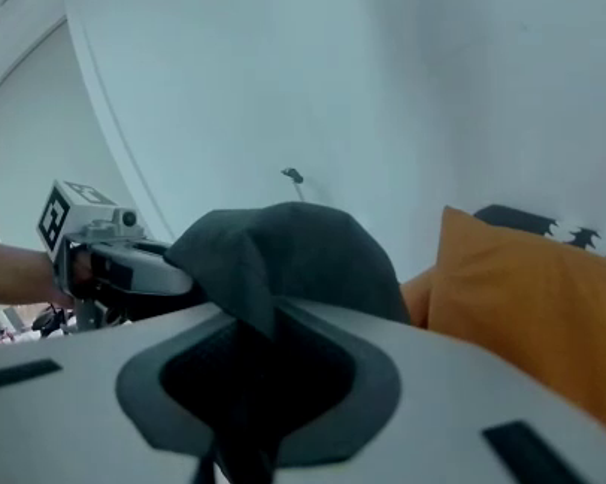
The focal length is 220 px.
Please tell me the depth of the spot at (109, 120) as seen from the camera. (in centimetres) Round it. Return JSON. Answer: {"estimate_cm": 77}
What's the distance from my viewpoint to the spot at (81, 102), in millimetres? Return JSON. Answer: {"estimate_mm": 788}
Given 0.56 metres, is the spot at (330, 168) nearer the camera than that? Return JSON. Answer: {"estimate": false}
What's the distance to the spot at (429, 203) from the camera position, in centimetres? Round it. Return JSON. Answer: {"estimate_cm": 82}
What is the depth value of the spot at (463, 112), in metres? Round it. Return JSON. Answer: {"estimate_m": 0.59}
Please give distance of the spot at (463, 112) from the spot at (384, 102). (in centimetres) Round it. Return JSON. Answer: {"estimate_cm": 27}
